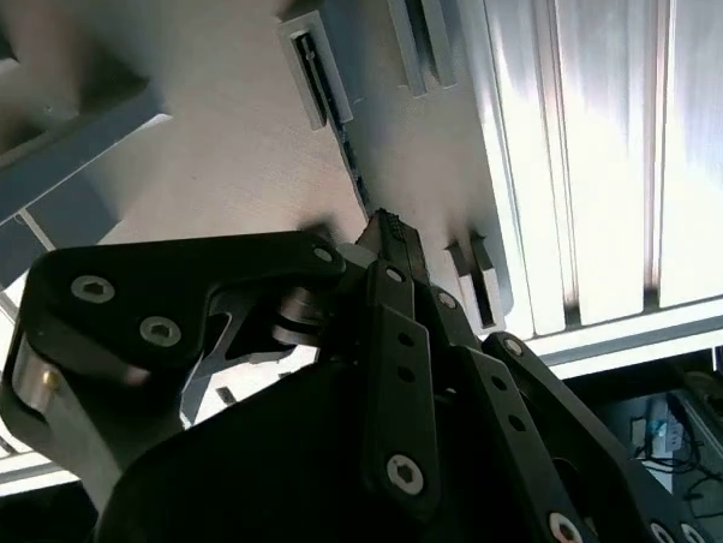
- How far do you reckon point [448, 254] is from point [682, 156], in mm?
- The 3D distance between point [448, 254] and point [682, 156] comes to 105 millimeters.
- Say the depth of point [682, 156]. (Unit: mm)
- The image puts point [682, 156] at a depth of 199 millimeters.
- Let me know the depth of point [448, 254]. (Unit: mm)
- Point [448, 254] is at a depth of 218 millimeters.
